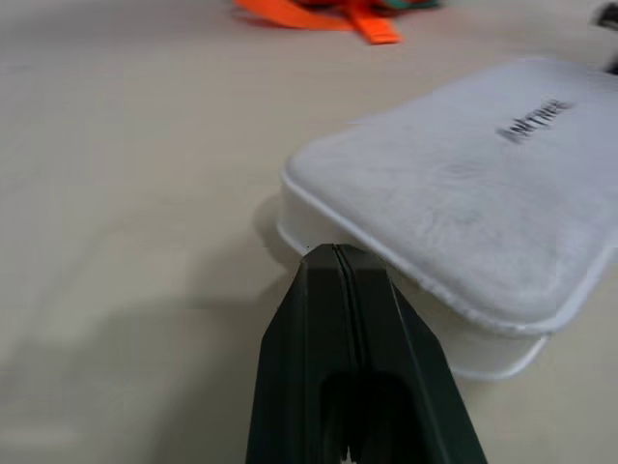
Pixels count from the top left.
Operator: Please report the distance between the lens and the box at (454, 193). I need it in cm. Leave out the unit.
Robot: 10.6
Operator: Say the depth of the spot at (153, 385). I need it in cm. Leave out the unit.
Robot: 9.9
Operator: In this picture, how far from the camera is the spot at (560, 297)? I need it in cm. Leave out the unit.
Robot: 8.2
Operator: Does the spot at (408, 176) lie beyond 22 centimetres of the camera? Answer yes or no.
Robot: no
